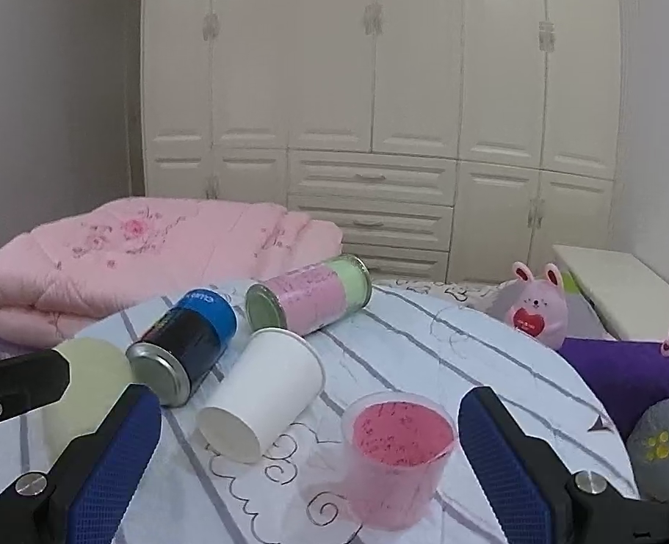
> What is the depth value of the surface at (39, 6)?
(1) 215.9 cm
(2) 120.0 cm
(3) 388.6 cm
(1) 215.9 cm
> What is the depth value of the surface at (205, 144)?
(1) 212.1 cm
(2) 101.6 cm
(1) 212.1 cm
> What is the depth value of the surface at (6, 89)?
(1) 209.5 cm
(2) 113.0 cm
(1) 209.5 cm
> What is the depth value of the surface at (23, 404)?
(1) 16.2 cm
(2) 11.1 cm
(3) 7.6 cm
(2) 11.1 cm
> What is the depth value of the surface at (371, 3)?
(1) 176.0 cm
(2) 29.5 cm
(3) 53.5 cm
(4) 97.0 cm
(1) 176.0 cm
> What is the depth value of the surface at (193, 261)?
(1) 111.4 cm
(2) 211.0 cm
(1) 111.4 cm
